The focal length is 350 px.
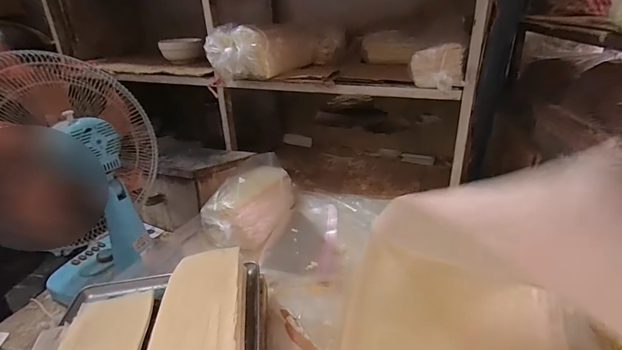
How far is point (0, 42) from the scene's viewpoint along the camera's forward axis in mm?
1070

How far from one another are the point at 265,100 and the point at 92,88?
77.3cm

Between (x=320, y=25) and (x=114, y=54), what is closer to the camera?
(x=320, y=25)

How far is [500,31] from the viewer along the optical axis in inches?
50.33

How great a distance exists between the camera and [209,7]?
1.045 meters

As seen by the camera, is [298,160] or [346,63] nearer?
[346,63]

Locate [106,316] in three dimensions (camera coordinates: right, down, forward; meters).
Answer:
(-0.343, 0.238, 0.594)

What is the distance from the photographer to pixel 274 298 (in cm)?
72.9

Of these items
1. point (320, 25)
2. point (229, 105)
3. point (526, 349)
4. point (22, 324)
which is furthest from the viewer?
point (320, 25)

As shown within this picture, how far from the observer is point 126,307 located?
23.71 inches

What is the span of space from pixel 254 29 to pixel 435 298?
77.9 cm

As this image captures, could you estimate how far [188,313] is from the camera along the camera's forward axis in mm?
531

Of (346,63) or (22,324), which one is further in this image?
(346,63)

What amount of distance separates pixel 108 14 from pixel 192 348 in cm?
151.2

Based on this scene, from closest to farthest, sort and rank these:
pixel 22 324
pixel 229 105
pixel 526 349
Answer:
pixel 526 349 → pixel 22 324 → pixel 229 105

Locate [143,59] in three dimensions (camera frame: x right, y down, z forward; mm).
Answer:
(-791, -545, 1674)

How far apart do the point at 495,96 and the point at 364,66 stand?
1.855 feet

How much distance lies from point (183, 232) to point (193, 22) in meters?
1.140

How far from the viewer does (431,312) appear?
0.563 m

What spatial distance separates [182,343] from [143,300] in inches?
6.70

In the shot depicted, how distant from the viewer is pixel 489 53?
1329 mm

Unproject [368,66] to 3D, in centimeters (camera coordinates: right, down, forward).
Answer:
(19.2, -36.4, 118.6)

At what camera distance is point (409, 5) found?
1217 mm
